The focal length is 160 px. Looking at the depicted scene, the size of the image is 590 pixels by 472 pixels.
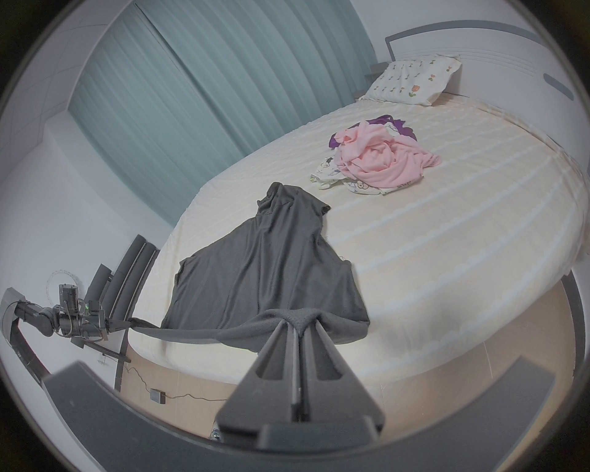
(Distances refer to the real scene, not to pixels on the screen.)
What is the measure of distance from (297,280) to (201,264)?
38.1cm

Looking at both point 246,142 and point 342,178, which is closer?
point 342,178

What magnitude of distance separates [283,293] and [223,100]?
1.724 metres

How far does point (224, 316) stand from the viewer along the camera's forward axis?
1.001ft

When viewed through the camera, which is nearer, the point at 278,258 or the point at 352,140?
the point at 278,258

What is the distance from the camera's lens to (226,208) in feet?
2.270

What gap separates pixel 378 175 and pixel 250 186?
583mm

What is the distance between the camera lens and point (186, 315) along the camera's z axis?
1.200ft

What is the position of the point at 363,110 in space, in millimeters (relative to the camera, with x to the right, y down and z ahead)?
(418, -762, 760)

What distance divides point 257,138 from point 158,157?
1234 millimetres

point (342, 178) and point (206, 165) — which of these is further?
point (206, 165)

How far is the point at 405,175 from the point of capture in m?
0.289

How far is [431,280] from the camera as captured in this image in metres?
0.185

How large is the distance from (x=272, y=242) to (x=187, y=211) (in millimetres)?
1054

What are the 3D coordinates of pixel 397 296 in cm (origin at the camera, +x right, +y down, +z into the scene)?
(15.0, 8.7, 20.0)

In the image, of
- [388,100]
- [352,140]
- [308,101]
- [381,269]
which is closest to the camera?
[381,269]

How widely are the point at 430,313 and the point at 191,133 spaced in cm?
205.8

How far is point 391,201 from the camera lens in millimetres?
307

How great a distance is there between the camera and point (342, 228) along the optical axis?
0.325 meters

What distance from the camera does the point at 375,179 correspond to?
0.310 m

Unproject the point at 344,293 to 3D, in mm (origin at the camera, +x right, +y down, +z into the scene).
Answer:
(77, 88, 230)

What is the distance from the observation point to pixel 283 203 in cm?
45.9

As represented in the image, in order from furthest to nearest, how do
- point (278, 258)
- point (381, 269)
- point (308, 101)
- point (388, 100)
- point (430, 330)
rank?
1. point (308, 101)
2. point (388, 100)
3. point (278, 258)
4. point (381, 269)
5. point (430, 330)
